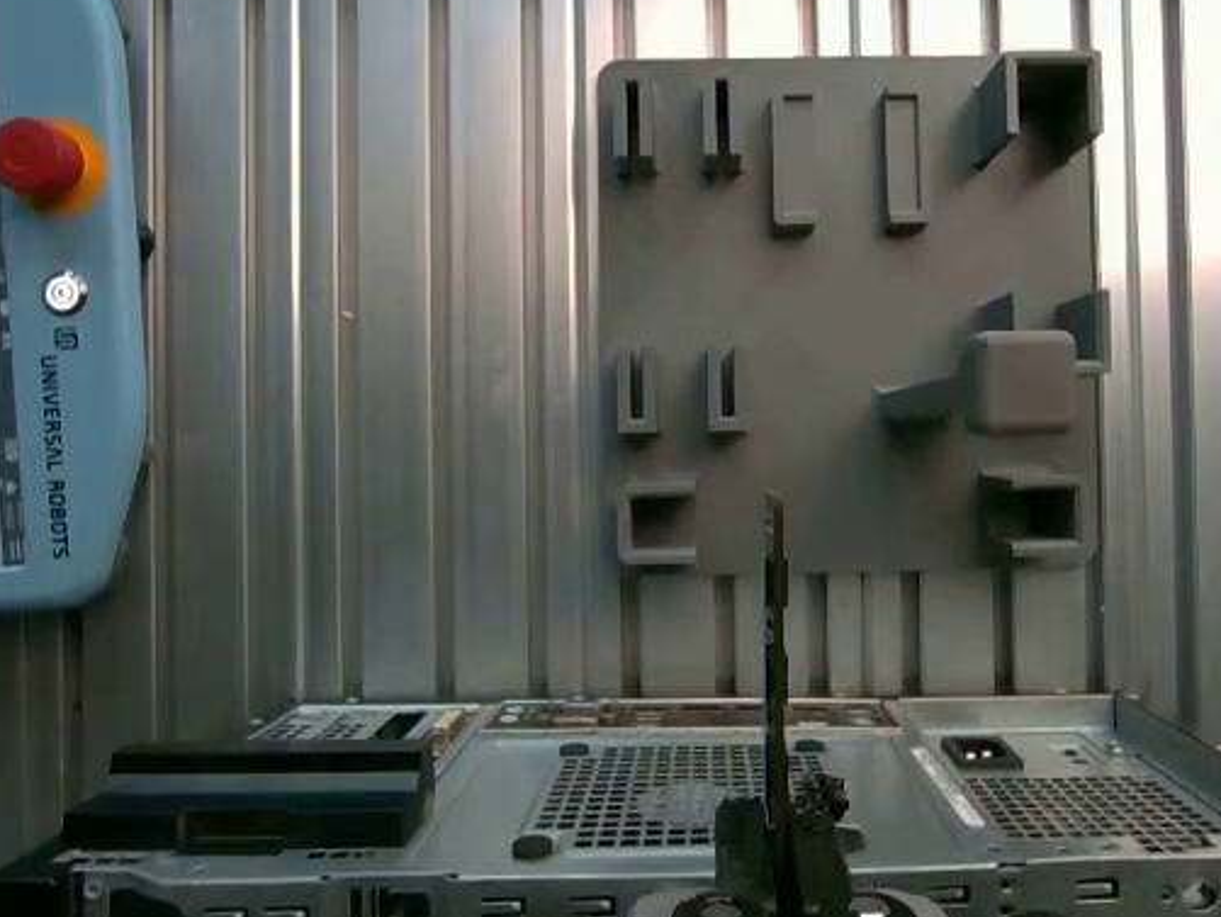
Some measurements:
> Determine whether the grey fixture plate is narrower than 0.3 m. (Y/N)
Y.
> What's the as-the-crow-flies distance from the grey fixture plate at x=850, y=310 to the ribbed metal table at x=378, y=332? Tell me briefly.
Around 0.199 m.
